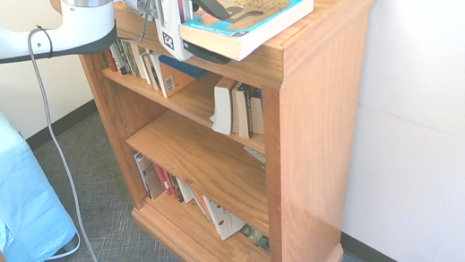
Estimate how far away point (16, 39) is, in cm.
58.7
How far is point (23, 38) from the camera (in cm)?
60.4
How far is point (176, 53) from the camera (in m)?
0.655
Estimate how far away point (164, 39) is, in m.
0.664
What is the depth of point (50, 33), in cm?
64.2
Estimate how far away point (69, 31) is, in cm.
64.8
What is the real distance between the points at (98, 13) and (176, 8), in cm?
15.2
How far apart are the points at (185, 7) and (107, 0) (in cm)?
14.5
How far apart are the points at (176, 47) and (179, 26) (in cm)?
5.4
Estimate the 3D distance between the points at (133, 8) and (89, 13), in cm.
7.9
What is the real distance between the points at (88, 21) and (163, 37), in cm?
13.8
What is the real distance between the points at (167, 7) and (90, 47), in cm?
17.6
